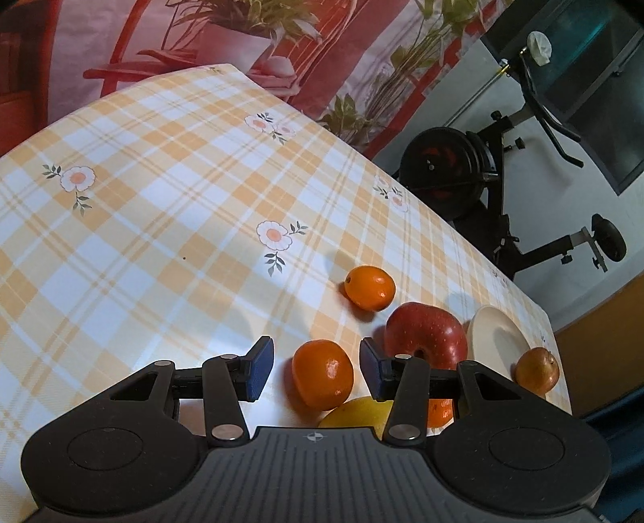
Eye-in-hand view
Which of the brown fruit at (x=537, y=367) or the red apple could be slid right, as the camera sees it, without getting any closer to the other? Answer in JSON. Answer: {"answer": "the brown fruit"}
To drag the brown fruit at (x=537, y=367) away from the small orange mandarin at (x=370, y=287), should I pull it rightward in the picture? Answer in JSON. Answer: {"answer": "yes"}
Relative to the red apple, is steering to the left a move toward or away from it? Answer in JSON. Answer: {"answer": "away from"}
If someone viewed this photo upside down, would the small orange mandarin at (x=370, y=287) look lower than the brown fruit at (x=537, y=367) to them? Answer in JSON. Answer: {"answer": "yes"}
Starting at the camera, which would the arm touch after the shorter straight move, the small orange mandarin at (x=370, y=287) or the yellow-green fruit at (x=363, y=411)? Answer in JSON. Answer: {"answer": "the yellow-green fruit"}
